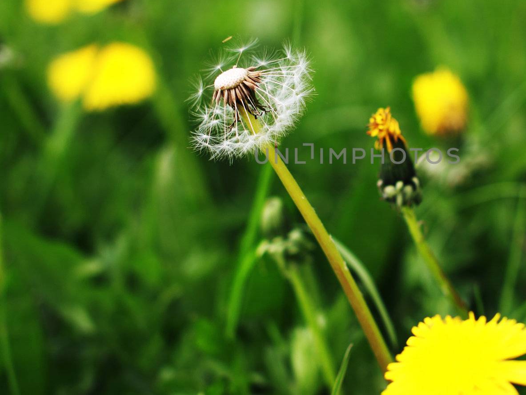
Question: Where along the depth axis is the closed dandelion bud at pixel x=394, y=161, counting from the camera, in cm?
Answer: 23 centimetres.

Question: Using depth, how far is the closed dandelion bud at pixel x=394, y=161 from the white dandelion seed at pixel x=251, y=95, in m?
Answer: 0.04 metres.

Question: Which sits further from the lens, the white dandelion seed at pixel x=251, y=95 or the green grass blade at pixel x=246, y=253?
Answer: The green grass blade.

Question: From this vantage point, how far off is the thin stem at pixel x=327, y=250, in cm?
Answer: 22 centimetres.

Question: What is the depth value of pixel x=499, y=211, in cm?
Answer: 36 centimetres.

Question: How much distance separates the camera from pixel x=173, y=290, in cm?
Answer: 33 centimetres.

